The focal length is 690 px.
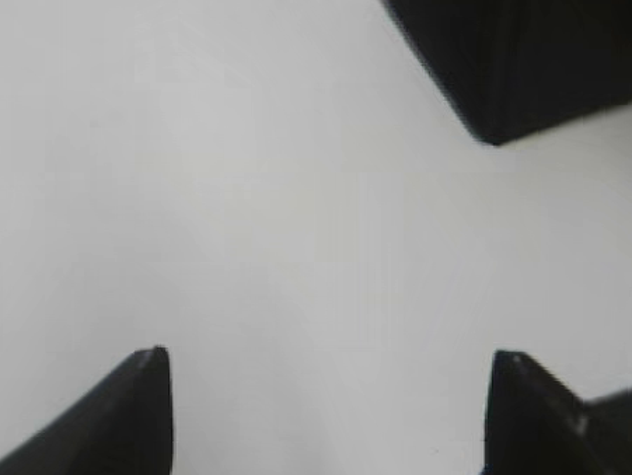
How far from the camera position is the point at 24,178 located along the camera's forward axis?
0.418 metres

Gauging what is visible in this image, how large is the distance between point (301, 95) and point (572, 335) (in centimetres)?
22.4

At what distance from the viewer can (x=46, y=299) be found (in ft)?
1.244

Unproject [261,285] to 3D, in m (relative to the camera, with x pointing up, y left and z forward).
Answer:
(-0.027, 0.031, 0.385)

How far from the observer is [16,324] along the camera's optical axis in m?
0.371

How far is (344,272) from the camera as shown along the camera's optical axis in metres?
0.389

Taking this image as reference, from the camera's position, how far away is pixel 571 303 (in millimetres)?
380

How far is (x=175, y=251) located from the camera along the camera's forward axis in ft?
1.294

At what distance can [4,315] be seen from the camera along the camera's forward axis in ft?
1.223

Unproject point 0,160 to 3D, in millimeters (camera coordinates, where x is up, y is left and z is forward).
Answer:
(47, 193, 423)

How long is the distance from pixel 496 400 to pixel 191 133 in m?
0.355

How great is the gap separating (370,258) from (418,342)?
0.056 meters

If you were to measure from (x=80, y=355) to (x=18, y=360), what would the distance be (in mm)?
31

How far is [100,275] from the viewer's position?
1.267 ft

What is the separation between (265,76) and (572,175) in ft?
0.687

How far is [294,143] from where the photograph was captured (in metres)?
0.435

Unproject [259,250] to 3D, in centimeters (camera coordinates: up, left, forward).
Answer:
(-0.7, 3.2, 39.5)

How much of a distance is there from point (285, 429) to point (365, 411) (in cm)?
4.1
